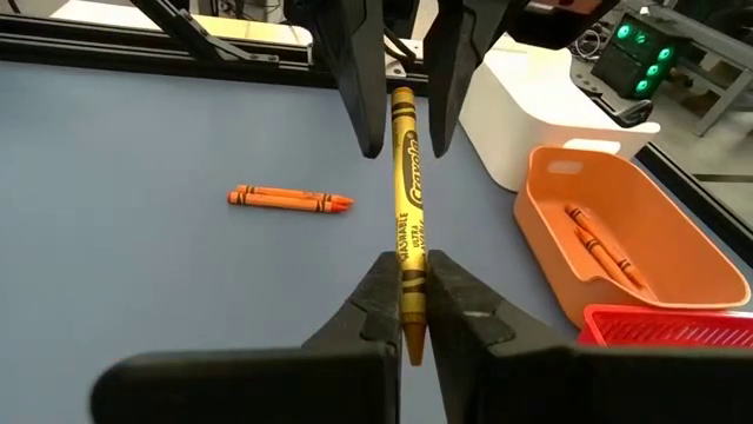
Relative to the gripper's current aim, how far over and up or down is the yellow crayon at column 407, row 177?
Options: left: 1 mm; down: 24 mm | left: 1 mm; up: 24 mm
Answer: left: 1 mm; up: 24 mm
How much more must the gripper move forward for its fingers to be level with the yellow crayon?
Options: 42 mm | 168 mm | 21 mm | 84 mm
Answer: 21 mm
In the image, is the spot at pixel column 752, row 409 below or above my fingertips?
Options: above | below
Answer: below
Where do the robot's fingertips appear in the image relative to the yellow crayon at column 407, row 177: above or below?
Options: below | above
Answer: below
